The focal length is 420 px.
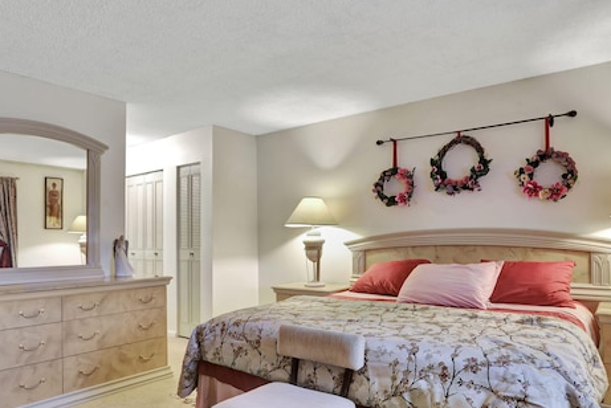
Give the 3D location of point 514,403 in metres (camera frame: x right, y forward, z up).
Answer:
(0.77, 1.46, -0.73)

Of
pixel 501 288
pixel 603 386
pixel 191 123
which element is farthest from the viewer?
pixel 191 123

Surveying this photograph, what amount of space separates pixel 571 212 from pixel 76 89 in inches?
163

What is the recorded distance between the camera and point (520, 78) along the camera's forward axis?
345 centimetres

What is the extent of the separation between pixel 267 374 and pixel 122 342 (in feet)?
5.74

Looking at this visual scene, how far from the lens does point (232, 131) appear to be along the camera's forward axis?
16.4 ft

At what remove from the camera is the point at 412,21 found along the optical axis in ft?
8.39

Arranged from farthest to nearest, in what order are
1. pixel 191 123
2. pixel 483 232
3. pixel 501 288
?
1. pixel 191 123
2. pixel 483 232
3. pixel 501 288

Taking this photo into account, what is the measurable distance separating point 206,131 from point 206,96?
1061 millimetres

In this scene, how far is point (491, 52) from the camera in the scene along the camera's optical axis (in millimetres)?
2955

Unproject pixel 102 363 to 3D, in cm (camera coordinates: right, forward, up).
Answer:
(-154, 320, -122)

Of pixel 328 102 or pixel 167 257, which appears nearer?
pixel 328 102

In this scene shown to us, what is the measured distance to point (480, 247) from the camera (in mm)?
3500

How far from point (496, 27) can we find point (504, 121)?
111cm

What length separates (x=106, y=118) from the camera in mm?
3882

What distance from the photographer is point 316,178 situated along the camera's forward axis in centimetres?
470

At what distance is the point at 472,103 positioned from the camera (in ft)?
12.1

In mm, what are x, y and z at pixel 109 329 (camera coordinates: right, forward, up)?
(-1514, 3266, -975)

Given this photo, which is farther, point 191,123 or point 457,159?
point 191,123

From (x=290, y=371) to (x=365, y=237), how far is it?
92.1 inches

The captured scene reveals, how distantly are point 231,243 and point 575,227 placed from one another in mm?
3401

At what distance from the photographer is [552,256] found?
3210mm
